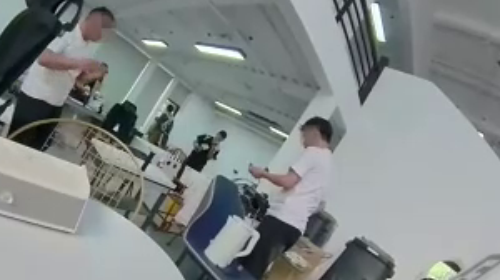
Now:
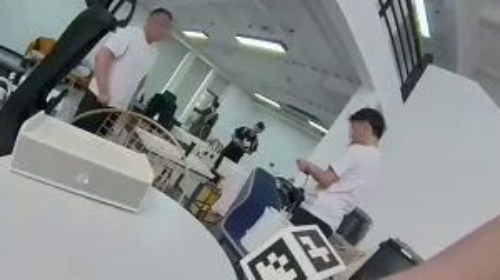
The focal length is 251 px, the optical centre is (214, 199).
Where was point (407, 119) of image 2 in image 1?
[365, 121]
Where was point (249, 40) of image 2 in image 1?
[208, 48]
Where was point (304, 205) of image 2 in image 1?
[270, 211]
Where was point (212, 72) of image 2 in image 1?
[173, 81]
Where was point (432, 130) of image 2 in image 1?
[390, 131]
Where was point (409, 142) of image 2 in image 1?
[368, 144]
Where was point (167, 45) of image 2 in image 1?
[125, 54]
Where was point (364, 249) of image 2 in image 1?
[330, 250]
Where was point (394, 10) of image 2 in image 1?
[350, 16]
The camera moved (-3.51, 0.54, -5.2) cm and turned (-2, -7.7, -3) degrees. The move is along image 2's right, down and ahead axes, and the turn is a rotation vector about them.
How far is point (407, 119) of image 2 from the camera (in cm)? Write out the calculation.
Same point in image 1: (365, 121)
Lens distortion: too large to triangulate
Depth ≈ 305.1 cm
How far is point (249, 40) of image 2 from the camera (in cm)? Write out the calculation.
Same point in image 1: (208, 48)
Lens distortion: too large to triangulate
Depth ≈ 356.1 cm
